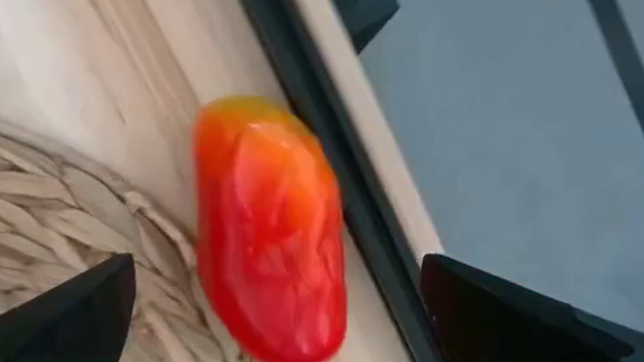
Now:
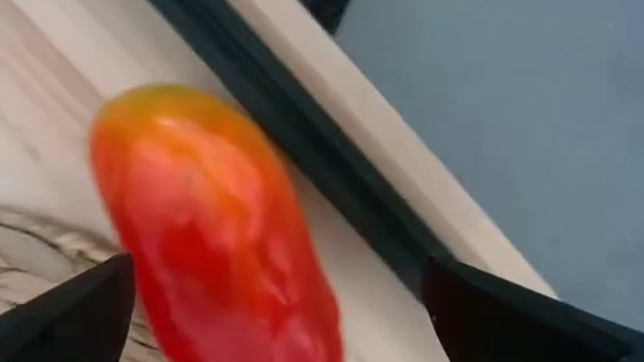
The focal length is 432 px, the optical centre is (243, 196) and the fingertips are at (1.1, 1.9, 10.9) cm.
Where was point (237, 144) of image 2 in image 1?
[317, 161]
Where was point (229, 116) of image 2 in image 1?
[308, 136]
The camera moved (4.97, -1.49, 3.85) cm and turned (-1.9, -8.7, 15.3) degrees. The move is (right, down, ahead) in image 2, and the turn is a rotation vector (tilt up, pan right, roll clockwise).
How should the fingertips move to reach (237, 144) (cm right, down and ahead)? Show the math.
Match in image 1: (317, 161)
Lens distortion: small
Without the rotation = (317, 161) rotated by (1.9, 8.7, -15.3) degrees = (372, 117)
Shift in x = 372 − 237 = 135 px
Pixels from centre = 372 − 243 = 129 px
Depth = (focal length × move right − pixels from centre × move ahead) / shift = (432 × 4.97 − 129 × 3.85) / 135 = (2147.04 − 496.65) / 135 = 1650.39 / 135 = 12.2 cm
Right of the camera = (x − centre x) × depth / focal length = (237 − 243) × 12.2 / 432 = -0.2 cm
Down from the camera = (y − centre y) × depth / focal length = (144 − 196) × 12.2 / 432 = -1.5 cm
From the fingertips = (right, down, depth) − fingertips = (-0.2, -1.5, 12.2) − (1.1, 1.9, 10.9) = (-1.3, -3.4, 1.3) cm
Is that point where the fingertips would close? no
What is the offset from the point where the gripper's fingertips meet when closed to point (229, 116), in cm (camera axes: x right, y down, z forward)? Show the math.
Match in image 1: (308, 136)
Lens distortion: small
Without the rotation = (308, 136) rotated by (1.9, 8.7, -15.3) degrees = (356, 95)
Shift in x = 356 − 229 = 127 px
Pixels from centre = 356 − 243 = 113 px
Depth = (focal length × move right − pixels from centre × move ahead) / shift = (432 × 4.97 − 113 × 3.85) / 127 = (2147.04 − 435.05) / 127 = 1711.99 / 127 = 13.5 cm
Right of the camera = (x − centre x) × depth / focal length = (229 − 243) × 13.5 / 432 = -0.4 cm
Down from the camera = (y − centre y) × depth / focal length = (116 − 196) × 13.5 / 432 = -2.5 cm
From the fingertips = (right, down, depth) − fingertips = (-0.4, -2.5, 13.5) − (1.1, 1.9, 10.9) = (-1.5, -4.4, 2.6) cm
Is that point where the fingertips would close? no
